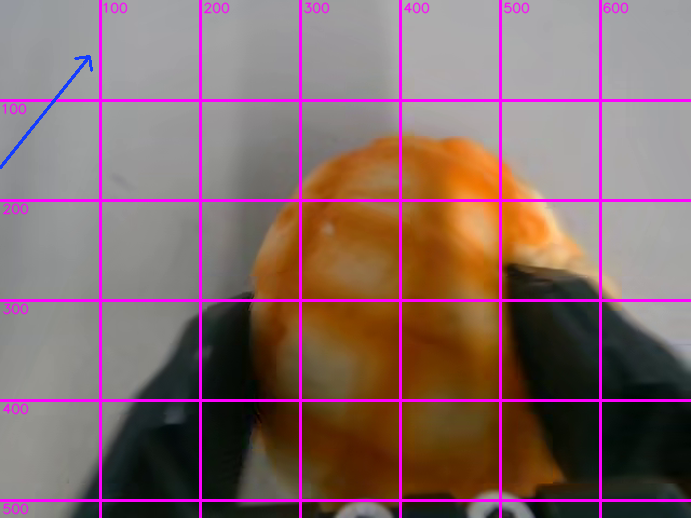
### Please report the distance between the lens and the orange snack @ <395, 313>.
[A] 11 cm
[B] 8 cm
B

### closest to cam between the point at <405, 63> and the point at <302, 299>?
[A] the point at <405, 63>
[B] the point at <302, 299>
B

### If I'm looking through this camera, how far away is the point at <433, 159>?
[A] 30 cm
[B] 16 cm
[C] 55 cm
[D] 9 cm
D

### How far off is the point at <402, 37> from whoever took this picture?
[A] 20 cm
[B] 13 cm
B

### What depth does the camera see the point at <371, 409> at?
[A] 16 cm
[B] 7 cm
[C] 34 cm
B

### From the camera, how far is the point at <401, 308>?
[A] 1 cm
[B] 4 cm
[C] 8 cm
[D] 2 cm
C

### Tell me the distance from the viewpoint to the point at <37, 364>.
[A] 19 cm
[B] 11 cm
B

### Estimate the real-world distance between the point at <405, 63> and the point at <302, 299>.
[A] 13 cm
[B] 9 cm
B

